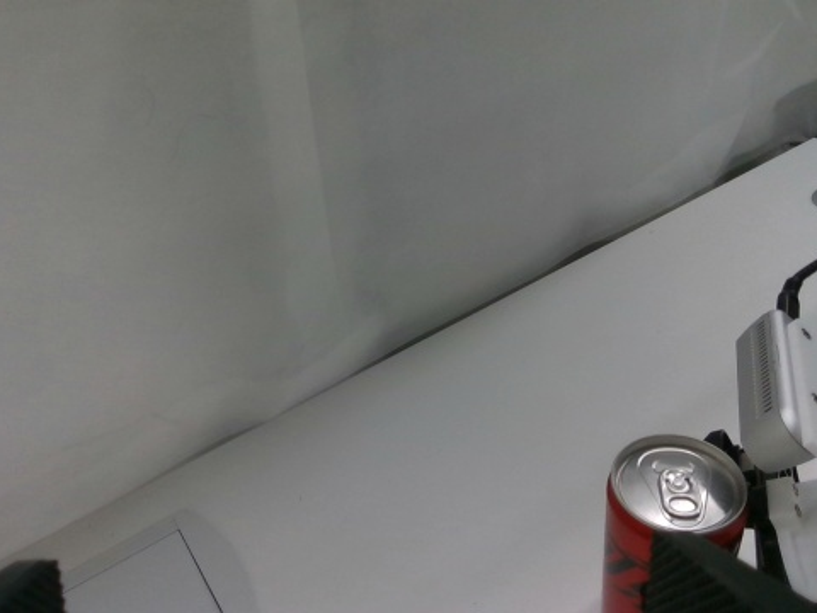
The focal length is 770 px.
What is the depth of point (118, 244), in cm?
42.5
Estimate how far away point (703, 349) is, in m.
0.54
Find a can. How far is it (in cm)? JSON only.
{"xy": [678, 487], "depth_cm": 27.2}
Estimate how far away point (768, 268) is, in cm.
58.0
